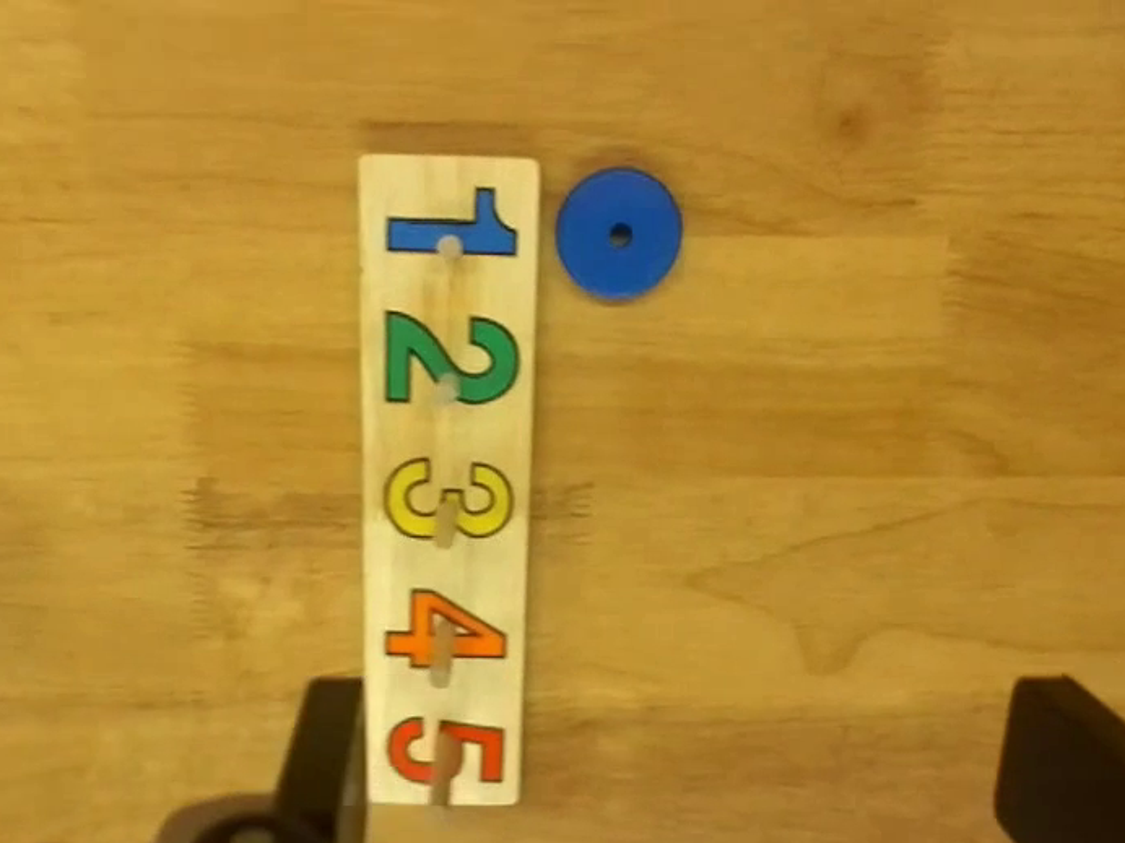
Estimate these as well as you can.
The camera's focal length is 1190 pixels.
[INFO] estimated width of the wooden stand: 5.6 centimetres
[INFO] physical length of the wooden stand: 22.2 centimetres
